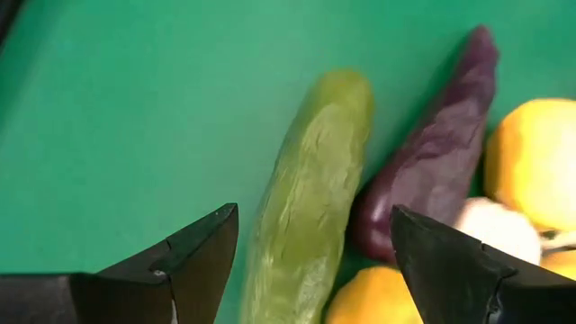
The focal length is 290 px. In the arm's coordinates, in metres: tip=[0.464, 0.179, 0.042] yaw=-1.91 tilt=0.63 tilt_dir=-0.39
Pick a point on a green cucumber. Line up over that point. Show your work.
Green cucumber: pixel (307, 208)
Going straight down, the gripper lands at: (313, 219)
Error right in the picture ≈ -0.003 m
Error up in the picture ≈ 0.004 m
Picture right, in the arm's axes = (cos(yaw), sin(yaw)) = (cos(-1.91), sin(-1.91)) = (-0.333, -0.943)
Picture up, in the arm's axes = (-sin(yaw), cos(yaw)) = (0.943, -0.333)
Move = error right × picture right + error up × picture up = -0.003 × (-0.333, -0.943) + 0.004 × (0.943, -0.333) = (0.005, 0.001) m
Goal = tip + move = (0.464, 0.179) + (0.005, 0.001) = (0.469, 0.180) m
Distance to move = √(0.005² + 0.001²) = 0.005 m
Already lined up (within 0.02 m)? 0.005 < 0.02, so yes
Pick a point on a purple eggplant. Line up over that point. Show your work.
Purple eggplant: pixel (432, 162)
Going straight down, the gripper lands at: (313, 219)
Error right in the picture ≈ 0.057 m
Error up in the picture ≈ 0.027 m
Picture right, in the arm's axes = (cos(yaw), sin(yaw)) = (cos(-1.91), sin(-1.91)) = (-0.333, -0.943)
Picture up, in the arm's axes = (-sin(yaw), cos(yaw)) = (0.943, -0.333)
Move = error right × picture right + error up × picture up = 0.057 × (-0.333, -0.943) + 0.027 × (0.943, -0.333) = (0.006, -0.063) m
Goal = tip + move = (0.464, 0.179) + (0.006, -0.063) = (0.470, 0.116) m
Distance to move = √(0.006² + (-0.063)²) = 0.063 m
Already lined up (within 0.02 m)? 0.063 ≥ 0.02, so no
